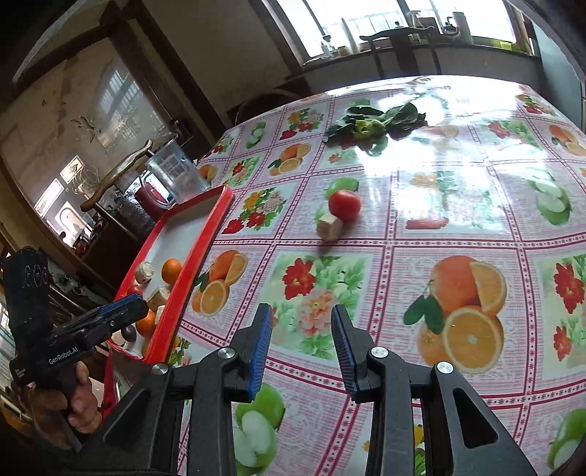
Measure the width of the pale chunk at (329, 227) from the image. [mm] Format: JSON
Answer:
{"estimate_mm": 26}
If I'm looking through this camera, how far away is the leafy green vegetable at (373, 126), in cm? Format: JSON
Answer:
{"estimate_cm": 28.3}
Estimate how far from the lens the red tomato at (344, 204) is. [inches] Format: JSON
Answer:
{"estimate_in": 8.2}
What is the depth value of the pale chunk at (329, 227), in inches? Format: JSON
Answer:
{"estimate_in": 8.0}
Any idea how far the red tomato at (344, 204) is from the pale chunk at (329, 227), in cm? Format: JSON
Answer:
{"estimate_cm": 2.7}
